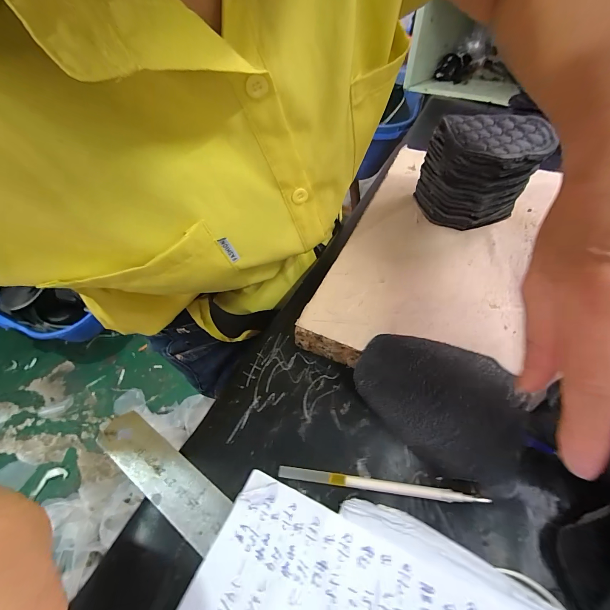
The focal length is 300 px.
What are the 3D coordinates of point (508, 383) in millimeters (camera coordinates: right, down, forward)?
(129, 50, 192)

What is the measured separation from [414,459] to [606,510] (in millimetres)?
93

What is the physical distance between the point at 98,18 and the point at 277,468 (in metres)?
0.22

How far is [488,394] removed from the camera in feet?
0.62

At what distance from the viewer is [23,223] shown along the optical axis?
0.15 meters

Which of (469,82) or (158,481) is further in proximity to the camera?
(469,82)

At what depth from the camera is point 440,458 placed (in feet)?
0.61

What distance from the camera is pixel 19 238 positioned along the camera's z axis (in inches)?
5.93

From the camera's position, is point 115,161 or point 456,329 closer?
point 115,161

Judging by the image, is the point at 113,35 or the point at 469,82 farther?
the point at 469,82

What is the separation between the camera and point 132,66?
11.0 centimetres

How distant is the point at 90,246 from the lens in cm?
16.1

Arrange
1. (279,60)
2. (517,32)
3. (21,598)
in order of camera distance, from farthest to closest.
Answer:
1. (517,32)
2. (279,60)
3. (21,598)

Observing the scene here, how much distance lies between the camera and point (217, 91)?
162 millimetres

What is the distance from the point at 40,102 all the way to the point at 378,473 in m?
0.25

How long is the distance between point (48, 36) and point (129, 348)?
120.2cm

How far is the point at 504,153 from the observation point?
26.3cm

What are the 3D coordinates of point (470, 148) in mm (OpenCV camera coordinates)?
(146, -138, 266)

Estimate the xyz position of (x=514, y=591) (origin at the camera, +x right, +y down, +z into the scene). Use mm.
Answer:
(98, 134, 141)

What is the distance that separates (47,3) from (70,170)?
60 millimetres

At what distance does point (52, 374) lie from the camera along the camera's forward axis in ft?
3.52

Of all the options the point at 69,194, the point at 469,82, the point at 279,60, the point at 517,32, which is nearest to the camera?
the point at 69,194

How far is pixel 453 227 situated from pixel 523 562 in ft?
0.92
